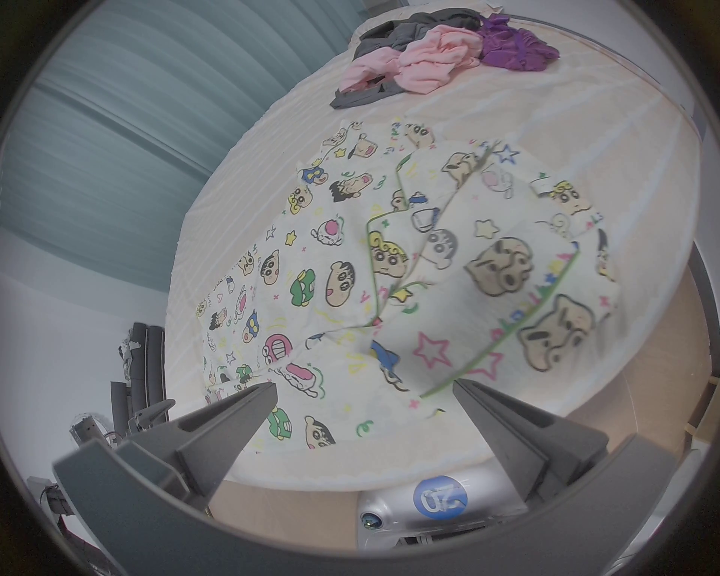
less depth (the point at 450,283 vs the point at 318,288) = the point at 450,283
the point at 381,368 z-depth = 15.6 centimetres
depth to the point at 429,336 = 12.2 centimetres
